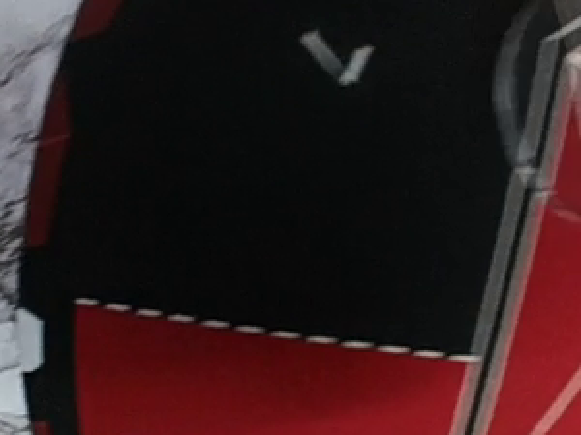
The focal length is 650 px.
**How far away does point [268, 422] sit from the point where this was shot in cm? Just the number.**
13.9

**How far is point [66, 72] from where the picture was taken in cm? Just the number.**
13.9

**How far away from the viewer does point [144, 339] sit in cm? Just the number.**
14.1

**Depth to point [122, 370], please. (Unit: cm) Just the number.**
14.3

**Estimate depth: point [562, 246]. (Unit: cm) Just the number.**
12.8

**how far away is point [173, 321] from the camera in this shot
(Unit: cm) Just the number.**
14.0

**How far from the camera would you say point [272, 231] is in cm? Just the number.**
13.6

